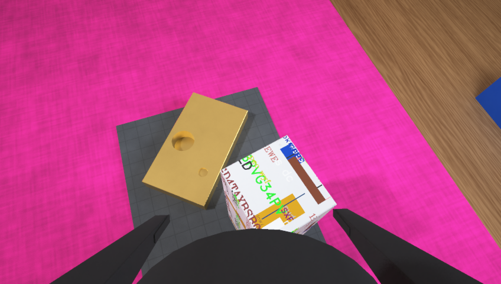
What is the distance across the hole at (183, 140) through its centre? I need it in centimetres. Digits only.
3.5
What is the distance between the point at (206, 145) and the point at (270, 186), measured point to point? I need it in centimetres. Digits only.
22.4
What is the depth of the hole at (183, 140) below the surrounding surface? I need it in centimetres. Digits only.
2.1
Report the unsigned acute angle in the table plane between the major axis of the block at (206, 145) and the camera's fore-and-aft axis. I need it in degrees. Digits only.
18
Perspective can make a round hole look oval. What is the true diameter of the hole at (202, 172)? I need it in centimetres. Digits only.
1.5
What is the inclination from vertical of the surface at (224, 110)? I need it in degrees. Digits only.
90
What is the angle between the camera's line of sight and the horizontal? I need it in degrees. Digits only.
64
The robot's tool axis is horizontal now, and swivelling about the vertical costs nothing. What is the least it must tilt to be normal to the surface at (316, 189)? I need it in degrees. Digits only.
90
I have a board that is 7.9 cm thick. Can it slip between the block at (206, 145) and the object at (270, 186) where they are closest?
no
